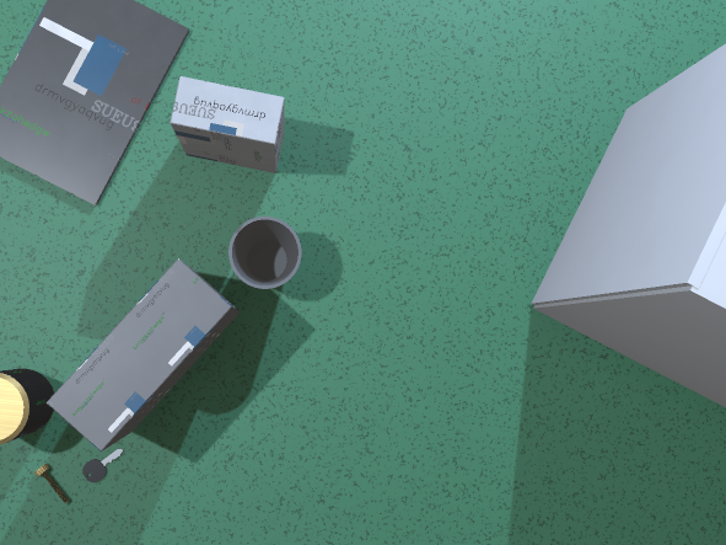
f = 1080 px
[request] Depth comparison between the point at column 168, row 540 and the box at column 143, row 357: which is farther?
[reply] The point at column 168, row 540
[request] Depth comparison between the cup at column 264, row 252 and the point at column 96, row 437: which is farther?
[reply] The cup at column 264, row 252
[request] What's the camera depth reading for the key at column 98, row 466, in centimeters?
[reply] 108.9 cm
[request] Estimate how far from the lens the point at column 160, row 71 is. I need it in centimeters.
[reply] 111.0 cm
